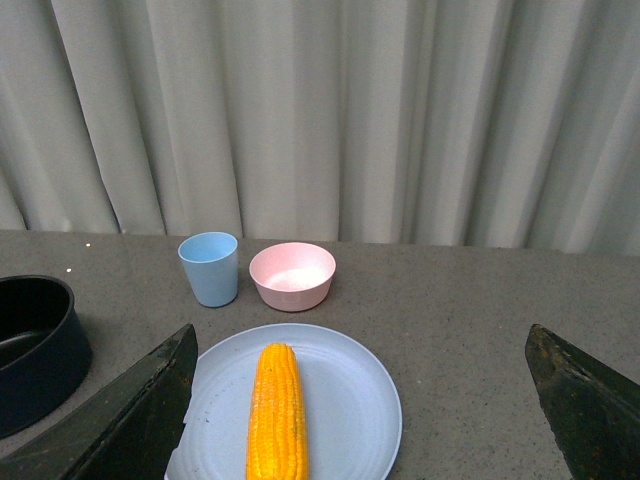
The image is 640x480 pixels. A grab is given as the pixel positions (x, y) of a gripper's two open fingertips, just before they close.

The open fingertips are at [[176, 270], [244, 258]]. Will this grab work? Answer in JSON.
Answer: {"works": true}

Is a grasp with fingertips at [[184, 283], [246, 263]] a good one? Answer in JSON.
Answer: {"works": true}

